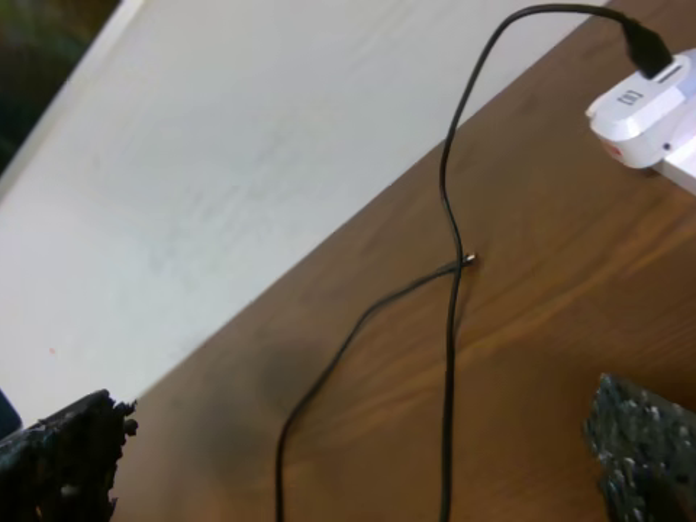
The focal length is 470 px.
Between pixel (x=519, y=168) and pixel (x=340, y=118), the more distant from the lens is pixel (x=340, y=118).
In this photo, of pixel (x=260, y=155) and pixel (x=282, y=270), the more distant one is pixel (x=282, y=270).
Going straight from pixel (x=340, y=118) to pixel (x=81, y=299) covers 480 millimeters.
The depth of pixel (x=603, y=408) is 91 millimeters.
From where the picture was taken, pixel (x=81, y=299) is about 707 millimeters away.
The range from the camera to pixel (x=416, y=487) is 288 millimeters.
